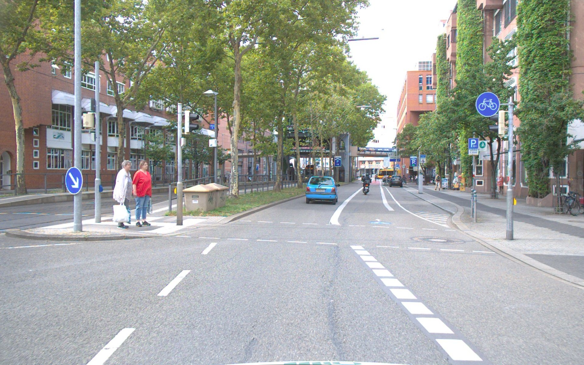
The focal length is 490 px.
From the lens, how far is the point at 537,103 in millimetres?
25200

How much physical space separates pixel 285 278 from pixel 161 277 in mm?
1813

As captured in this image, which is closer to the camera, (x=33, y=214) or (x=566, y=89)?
(x=33, y=214)

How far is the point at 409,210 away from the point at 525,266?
13060 millimetres

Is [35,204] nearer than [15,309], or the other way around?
[15,309]

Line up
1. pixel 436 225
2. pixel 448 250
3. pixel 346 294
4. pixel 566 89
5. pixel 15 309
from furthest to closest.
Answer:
pixel 566 89, pixel 436 225, pixel 448 250, pixel 346 294, pixel 15 309

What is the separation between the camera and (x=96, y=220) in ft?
49.1

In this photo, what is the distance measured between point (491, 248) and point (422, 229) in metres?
3.75

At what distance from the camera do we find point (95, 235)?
10824mm

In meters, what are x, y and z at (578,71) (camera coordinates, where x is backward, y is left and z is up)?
(-23.87, -13.70, 5.00)

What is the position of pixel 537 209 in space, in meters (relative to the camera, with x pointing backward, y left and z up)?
(-22.60, -11.07, -1.31)

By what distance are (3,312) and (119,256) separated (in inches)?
140

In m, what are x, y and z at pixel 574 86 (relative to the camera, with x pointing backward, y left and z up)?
(-23.99, -13.56, 4.32)

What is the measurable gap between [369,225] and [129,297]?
32.1ft

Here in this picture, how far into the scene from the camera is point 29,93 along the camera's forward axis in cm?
4486

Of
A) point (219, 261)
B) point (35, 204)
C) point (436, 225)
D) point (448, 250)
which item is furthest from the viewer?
point (35, 204)

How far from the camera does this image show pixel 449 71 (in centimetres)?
6334

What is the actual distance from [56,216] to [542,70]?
75.5ft

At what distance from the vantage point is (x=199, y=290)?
21.2ft

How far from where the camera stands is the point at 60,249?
9380 mm

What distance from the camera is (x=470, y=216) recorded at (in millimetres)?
18209

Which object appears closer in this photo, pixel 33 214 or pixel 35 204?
pixel 33 214

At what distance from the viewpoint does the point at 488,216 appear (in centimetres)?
1807
